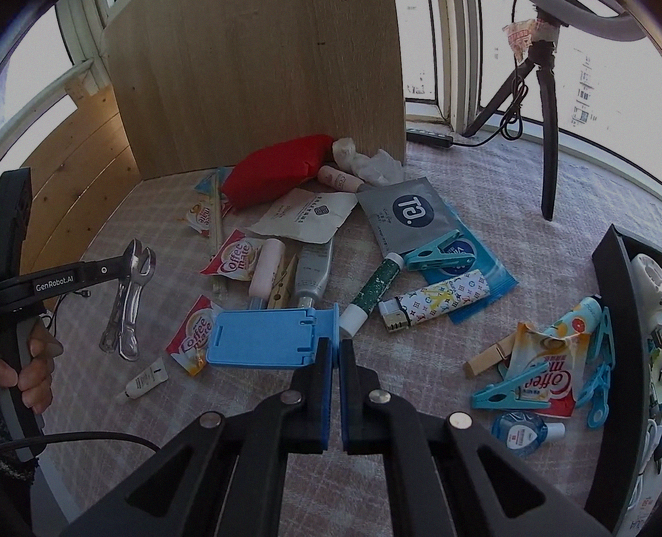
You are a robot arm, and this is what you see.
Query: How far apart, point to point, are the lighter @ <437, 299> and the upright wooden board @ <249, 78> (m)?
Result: 0.329 meters.
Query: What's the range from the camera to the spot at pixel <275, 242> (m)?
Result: 0.220 meters.
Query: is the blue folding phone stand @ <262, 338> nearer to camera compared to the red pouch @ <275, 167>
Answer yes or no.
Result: Yes.
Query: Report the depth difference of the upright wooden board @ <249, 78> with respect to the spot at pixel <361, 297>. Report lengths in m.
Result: 0.079 meters.
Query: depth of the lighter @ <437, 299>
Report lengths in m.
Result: 0.169 meters.
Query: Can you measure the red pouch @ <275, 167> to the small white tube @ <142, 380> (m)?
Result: 0.245 meters.
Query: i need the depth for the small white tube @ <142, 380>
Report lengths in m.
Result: 0.181 meters.
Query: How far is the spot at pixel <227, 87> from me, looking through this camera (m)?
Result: 0.274 meters.
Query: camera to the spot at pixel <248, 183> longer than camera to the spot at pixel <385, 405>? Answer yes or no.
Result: Yes.
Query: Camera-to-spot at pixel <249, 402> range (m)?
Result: 0.162 meters.
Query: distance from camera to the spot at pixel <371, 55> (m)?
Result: 0.203 meters.
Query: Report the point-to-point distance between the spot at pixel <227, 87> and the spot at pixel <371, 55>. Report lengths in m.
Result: 0.195 meters.
